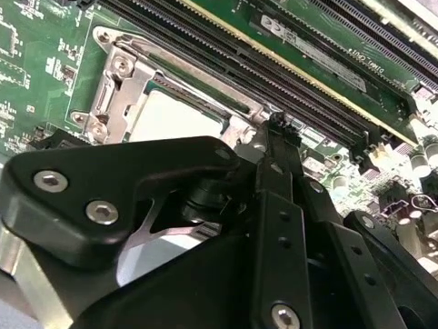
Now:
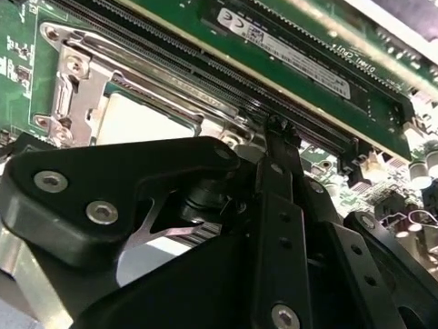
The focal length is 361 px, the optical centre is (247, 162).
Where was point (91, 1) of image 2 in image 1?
[143, 8]
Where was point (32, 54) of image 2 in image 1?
[80, 54]
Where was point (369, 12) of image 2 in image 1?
[411, 6]
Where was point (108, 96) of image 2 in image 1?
[148, 94]
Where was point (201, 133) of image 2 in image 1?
[227, 128]
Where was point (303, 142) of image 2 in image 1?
[318, 136]
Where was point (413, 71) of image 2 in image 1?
out of view
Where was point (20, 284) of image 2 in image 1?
on the gripper
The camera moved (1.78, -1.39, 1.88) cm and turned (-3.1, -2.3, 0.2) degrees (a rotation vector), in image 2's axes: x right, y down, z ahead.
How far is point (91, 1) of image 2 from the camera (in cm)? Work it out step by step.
Match in image 1: (143, 8)
Lens distortion: small
Without the rotation = (143, 8) rotated by (3.1, 2.3, -0.2) degrees = (156, -13)
Shift in x = 156 - 91 = 65 px
Pixels from centre = 156 - 247 = -91 px
Depth = (focal length * move right - pixels from centre * move ahead) / shift = (361 * 1.78 - (-91) * 1.88) / 65 = (642.58 - (-171.08)) / 65 = 813.66 / 65 = 12.5 cm
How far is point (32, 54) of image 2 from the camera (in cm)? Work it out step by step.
Match in image 1: (80, 54)
Lens distortion: small
Without the rotation = (80, 54) rotated by (3.1, 2.3, -0.2) degrees = (94, 35)
Shift in x = 94 - 32 = 62 px
Pixels from centre = 94 - 247 = -153 px
Depth = (focal length * move right - pixels from centre * move ahead) / shift = (361 * 1.78 - (-153) * 1.88) / 62 = (642.58 - (-287.64)) / 62 = 930.22 / 62 = 15.0 cm
